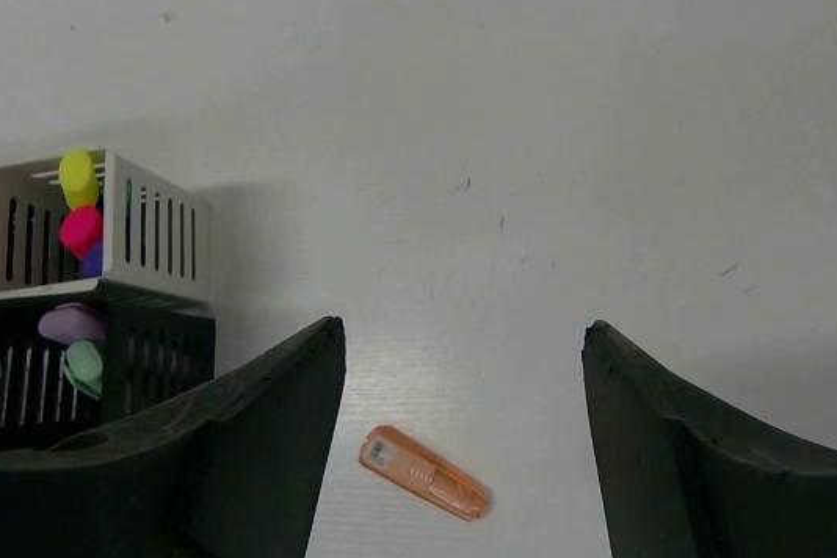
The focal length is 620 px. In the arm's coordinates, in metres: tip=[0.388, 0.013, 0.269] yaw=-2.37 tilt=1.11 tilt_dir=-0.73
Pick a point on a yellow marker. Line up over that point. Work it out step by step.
Yellow marker: at (76, 173)
Where the gripper would land: (529, 377)
Gap right in the image: about -0.238 m
Gap up in the image: about 0.103 m
Image right, in the arm's axes = (cos(yaw), sin(yaw)) = (cos(-2.37), sin(-2.37)) = (-0.717, -0.697)
Image up, in the arm's axes = (-sin(yaw), cos(yaw)) = (0.697, -0.717)
Move = gap right * image right + gap up * image up = -0.238 * (-0.717, -0.697) + 0.103 * (0.697, -0.717) = (0.242, 0.092) m
Goal = tip + move = (0.388, 0.013) + (0.242, 0.092) = (0.630, 0.105) m
Length of the move = sqrt(0.242^2 + 0.092^2) = 0.259 m
Lined up before moving (within 0.02 m)? 0.259 >= 0.02, so no
